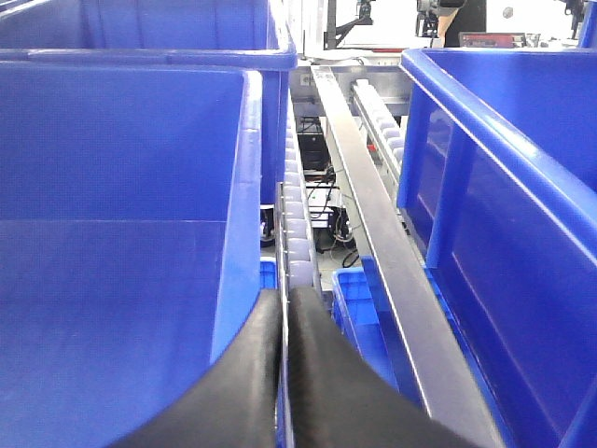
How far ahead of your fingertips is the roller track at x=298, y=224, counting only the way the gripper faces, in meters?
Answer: 0.361
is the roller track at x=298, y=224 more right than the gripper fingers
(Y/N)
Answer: Y.
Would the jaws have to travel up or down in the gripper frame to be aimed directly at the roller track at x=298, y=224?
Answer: down
